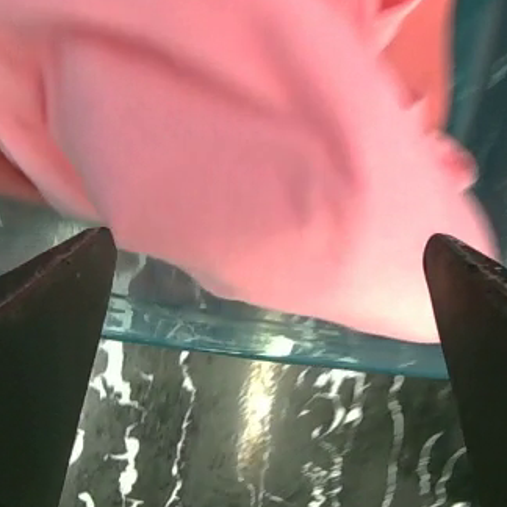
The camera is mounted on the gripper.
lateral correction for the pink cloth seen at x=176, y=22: left
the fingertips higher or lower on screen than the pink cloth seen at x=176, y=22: lower
